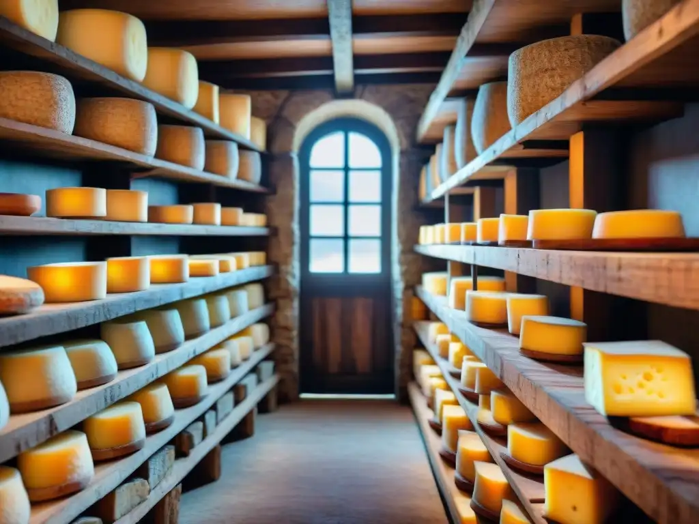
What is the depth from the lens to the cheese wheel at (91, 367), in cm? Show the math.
Edges: (84, 339), (99, 385)
Physical size parallel to the image plane ≈ 17.1 cm
Apparent size = √((99 - 84)² + (385 - 339)²) = 48 px
Focal length ≈ 580 px
Distance = focal length · physical size / apparent size = 580 · 17.1 / 48 = 206.6 cm
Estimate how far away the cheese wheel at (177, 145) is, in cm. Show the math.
Edges: (157, 147), (205, 147)
Physical size parallel to the image plane ≈ 25.4 cm
Apparent size = 205 - 157 = 48 px
Distance = focal length · physical size / apparent size = 580 · 25.4 / 48 = 306.9 cm
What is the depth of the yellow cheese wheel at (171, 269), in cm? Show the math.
Edges: (150, 269), (189, 269)
Physical size parallel to the image plane ≈ 18.7 cm
Apparent size = 189 - 150 = 39 px
Distance = focal length · physical size / apparent size = 580 · 18.7 / 39 = 278.1 cm
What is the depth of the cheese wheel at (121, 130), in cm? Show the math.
Edges: (76, 111), (158, 131)
Physical size parallel to the image plane ≈ 35.2 cm
Apparent size = √((158 - 76)² + (131 - 111)²) = 84 px
Distance = focal length · physical size / apparent size = 580 · 35.2 / 84 = 243.0 cm
